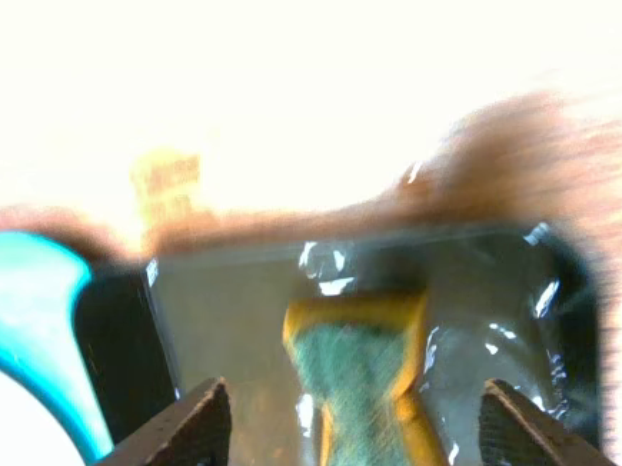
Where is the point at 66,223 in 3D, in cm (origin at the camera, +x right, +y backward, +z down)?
(-11.1, -22.3, -0.4)

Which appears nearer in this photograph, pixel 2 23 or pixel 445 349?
pixel 445 349

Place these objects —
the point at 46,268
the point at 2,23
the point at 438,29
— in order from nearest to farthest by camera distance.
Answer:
1. the point at 438,29
2. the point at 2,23
3. the point at 46,268

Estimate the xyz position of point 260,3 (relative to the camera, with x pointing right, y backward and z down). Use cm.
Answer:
(-1.8, -17.2, -8.4)

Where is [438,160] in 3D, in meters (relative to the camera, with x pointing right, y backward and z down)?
(0.048, -0.169, -0.027)

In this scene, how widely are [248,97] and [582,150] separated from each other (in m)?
0.125

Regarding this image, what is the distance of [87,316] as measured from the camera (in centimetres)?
18.7

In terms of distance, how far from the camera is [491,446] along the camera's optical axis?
8.4 centimetres

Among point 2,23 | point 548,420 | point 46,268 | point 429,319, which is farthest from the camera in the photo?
point 46,268

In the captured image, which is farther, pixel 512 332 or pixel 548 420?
pixel 512 332

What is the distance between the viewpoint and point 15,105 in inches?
8.36

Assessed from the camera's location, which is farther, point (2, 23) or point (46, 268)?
point (46, 268)

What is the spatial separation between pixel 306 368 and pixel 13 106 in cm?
17.0

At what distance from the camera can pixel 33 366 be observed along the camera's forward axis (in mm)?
250

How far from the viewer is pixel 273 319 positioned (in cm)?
20.2

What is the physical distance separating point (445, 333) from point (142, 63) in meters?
0.162

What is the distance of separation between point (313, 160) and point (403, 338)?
0.075 m

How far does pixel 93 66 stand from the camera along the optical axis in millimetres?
197

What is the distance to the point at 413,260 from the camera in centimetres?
17.7

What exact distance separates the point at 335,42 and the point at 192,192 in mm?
85

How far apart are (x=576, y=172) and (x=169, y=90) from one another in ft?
0.521

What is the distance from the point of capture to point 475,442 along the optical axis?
0.191 metres

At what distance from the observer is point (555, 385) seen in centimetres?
17.2
